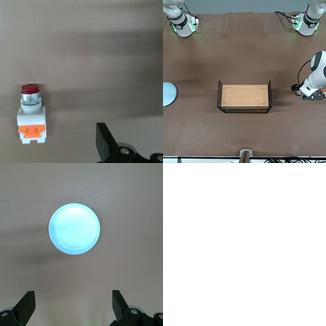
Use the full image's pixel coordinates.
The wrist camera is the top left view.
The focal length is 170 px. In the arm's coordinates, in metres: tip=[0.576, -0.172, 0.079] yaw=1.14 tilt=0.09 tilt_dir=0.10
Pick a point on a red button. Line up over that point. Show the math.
Red button: at (31, 114)
Spot straight below the gripper: (47, 100)
Gap right in the picture ≈ -0.020 m
Gap up in the picture ≈ -0.009 m
Picture right, in the arm's axes = (cos(yaw), sin(yaw)) = (cos(1.14), sin(1.14)) = (0.418, 0.909)
Picture up, in the arm's axes = (-sin(yaw), cos(yaw)) = (-0.909, 0.418)
Move = gap right × picture right + gap up × picture up = -0.020 × (0.418, 0.909) + (-0.009) × (-0.909, 0.418) = (0.000, -0.022) m
Goal = tip + move = (0.576, -0.172) + (0.000, -0.022) = (0.576, -0.194) m
Length of the move = √(0.000² + (-0.022)²) = 0.022 m
Lined up already (within 0.02 m)? 0.022 ≥ 0.02, so no
